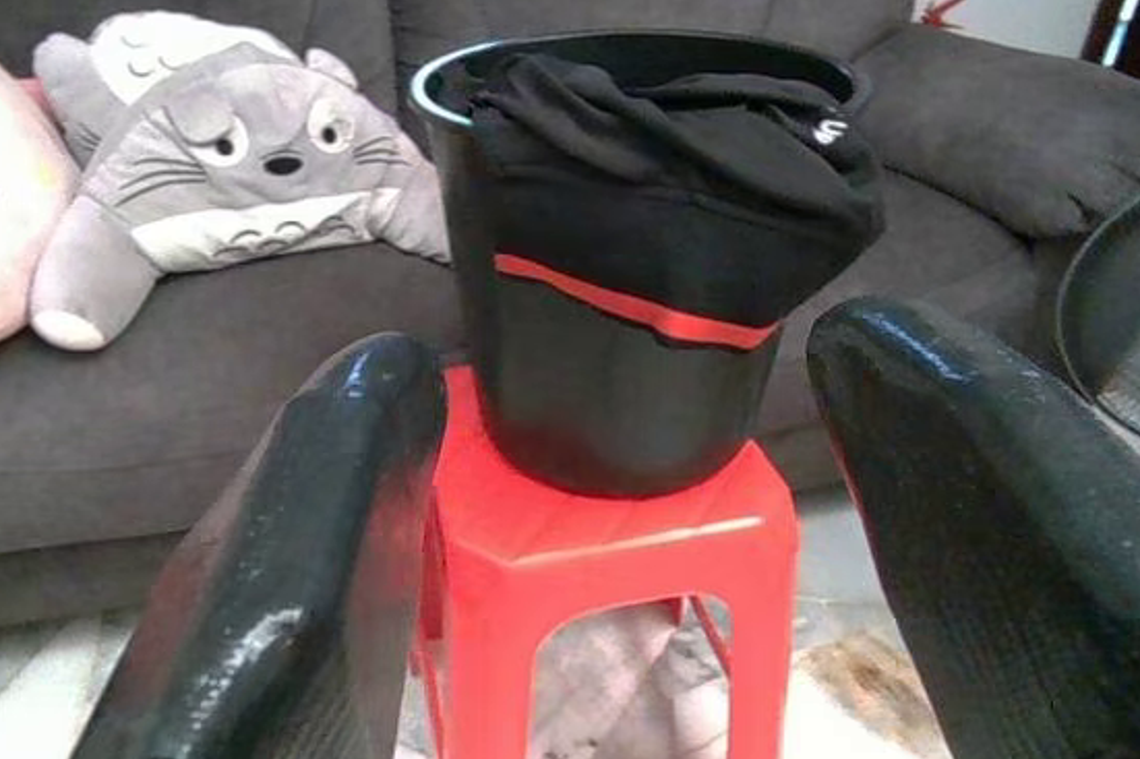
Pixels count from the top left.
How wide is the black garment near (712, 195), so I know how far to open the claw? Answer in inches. 4.9
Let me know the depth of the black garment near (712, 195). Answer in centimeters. 43.3
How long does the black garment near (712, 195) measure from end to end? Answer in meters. 0.206
